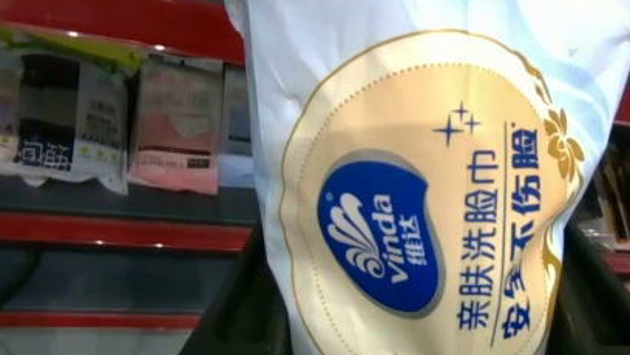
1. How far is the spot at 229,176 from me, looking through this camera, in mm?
720 millimeters.
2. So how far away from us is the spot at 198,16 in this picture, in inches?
14.1 inches.
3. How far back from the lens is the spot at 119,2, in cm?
34.8 centimeters.
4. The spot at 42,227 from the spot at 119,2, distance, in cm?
44.6 centimeters.
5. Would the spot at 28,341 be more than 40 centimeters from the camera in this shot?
Yes.
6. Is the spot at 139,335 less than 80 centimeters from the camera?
No.
